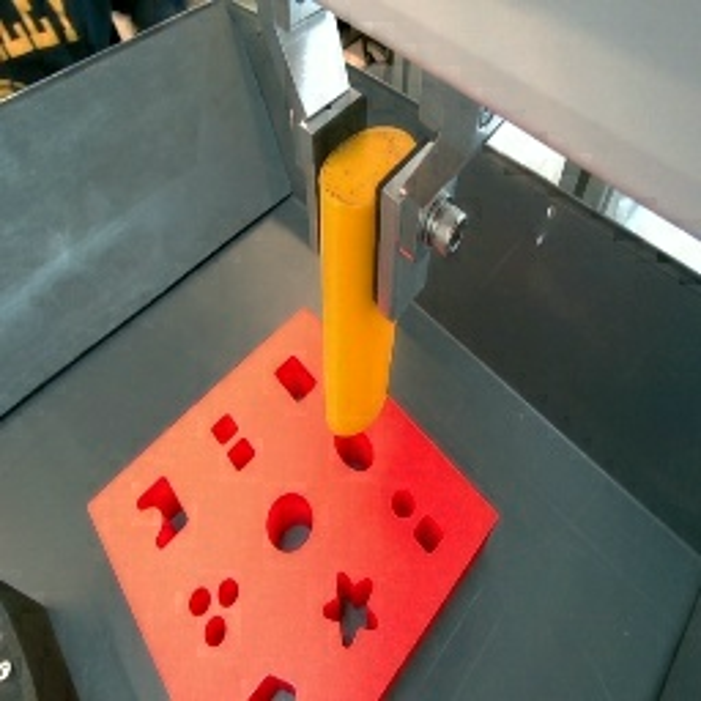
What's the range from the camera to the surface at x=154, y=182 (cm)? around 49.7 cm
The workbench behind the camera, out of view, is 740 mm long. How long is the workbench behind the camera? 740 mm
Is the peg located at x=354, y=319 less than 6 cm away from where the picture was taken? no
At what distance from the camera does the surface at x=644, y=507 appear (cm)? around 36.7 cm
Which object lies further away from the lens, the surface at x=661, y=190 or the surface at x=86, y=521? the surface at x=86, y=521
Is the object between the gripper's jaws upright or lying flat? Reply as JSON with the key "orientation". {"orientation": "upright"}
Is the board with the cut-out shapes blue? No, the board is red.
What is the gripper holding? A yellow-orange peg
